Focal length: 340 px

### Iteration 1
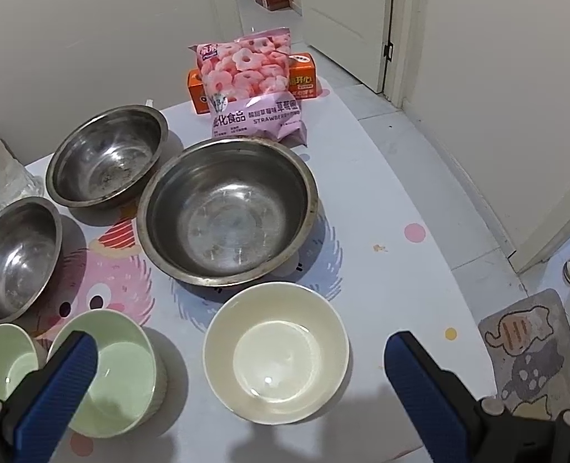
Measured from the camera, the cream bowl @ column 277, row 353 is 30 cm away.

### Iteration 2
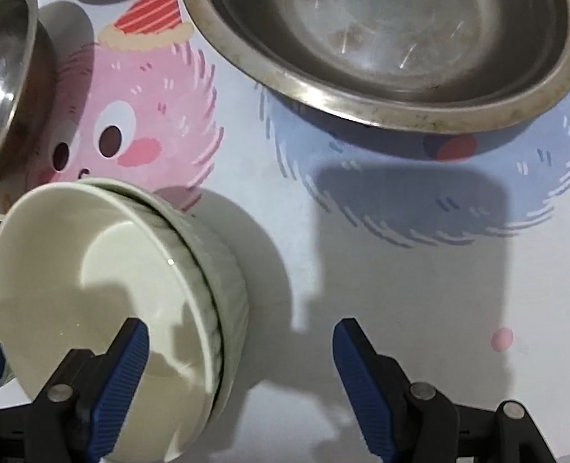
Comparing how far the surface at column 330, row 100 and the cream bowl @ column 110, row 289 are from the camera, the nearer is the surface at column 330, row 100.

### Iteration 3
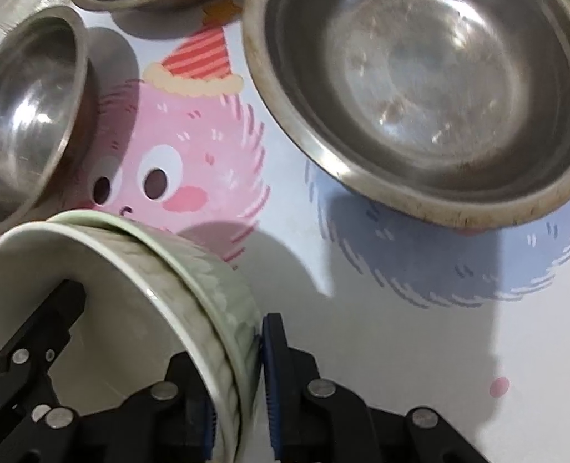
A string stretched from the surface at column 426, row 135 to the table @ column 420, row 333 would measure 10 cm.
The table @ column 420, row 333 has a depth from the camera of 16 cm.
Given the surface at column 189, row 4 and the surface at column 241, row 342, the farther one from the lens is the surface at column 189, row 4.

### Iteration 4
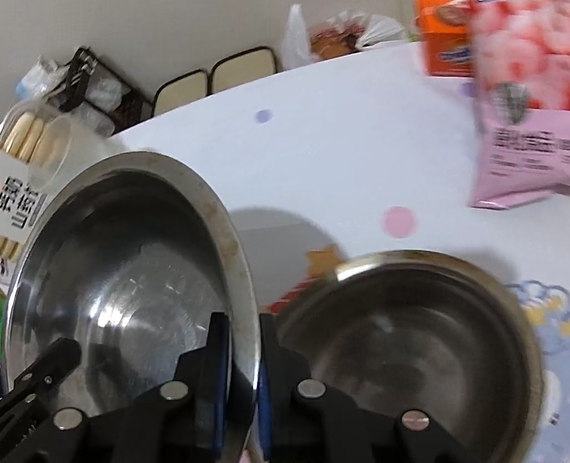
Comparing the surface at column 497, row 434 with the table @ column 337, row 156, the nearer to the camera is the surface at column 497, row 434.
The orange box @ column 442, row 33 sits 21 cm from the camera.
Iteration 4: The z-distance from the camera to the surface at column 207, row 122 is 33 cm.
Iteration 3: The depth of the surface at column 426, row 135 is 16 cm.
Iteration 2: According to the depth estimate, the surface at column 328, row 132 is 15 cm from the camera.
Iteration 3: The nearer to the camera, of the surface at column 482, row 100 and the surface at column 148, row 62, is the surface at column 482, row 100.
